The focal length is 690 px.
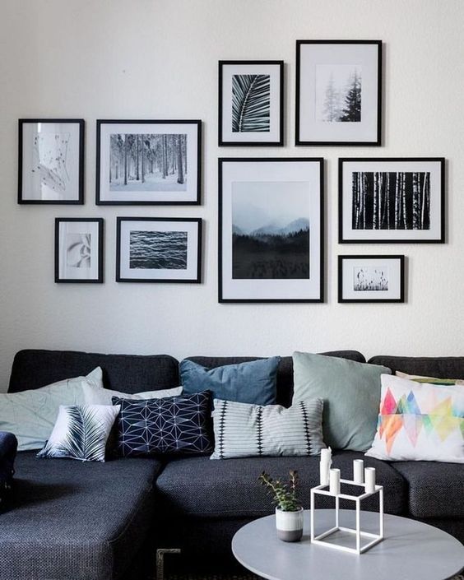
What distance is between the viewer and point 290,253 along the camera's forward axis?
3.56m

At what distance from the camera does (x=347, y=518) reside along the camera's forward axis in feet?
7.22

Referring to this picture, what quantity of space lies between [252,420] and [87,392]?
2.48 feet

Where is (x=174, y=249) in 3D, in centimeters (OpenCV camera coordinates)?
(-30, -21, 356)

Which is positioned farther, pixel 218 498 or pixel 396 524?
pixel 218 498

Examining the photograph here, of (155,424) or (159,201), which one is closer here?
(155,424)

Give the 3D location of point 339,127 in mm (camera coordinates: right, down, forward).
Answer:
(557, -845, 3566)

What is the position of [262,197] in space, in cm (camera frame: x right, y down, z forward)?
(16, -48, 356)

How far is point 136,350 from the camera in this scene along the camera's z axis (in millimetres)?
3572

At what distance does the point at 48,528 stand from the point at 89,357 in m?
1.34

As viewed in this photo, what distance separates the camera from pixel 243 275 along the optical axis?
11.7ft

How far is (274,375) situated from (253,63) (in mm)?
1611

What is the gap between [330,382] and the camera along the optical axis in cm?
308

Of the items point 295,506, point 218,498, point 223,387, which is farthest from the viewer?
point 223,387

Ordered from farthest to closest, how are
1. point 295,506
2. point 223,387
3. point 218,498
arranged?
point 223,387
point 218,498
point 295,506

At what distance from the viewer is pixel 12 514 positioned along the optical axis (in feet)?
6.94

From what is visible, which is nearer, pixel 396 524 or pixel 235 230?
pixel 396 524

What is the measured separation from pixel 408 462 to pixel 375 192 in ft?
4.69

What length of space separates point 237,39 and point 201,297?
135 cm

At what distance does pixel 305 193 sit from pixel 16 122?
1.55 meters

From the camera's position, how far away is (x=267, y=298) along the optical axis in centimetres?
355

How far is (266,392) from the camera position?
3102 mm

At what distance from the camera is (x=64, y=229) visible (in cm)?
357
